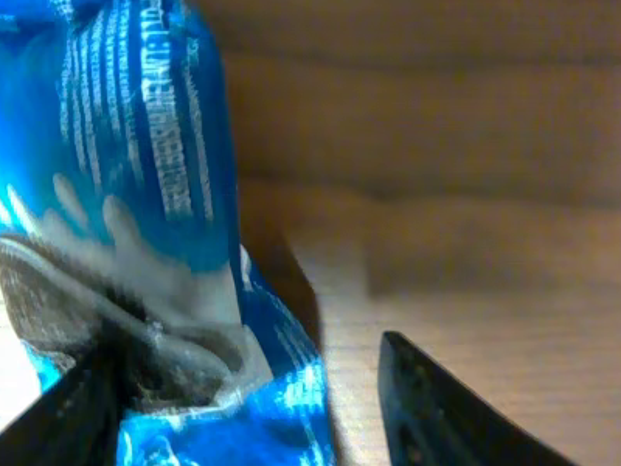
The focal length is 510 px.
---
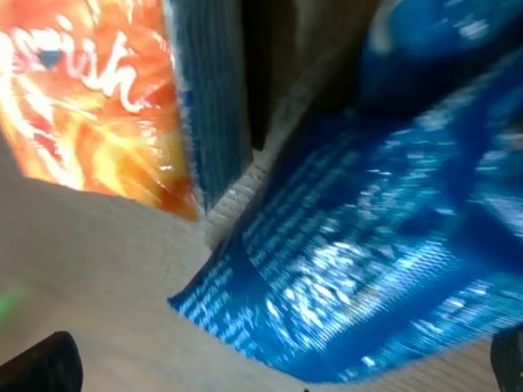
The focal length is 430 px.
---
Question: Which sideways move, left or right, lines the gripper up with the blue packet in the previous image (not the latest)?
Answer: Left.

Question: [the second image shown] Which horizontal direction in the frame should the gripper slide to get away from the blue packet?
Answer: Left.

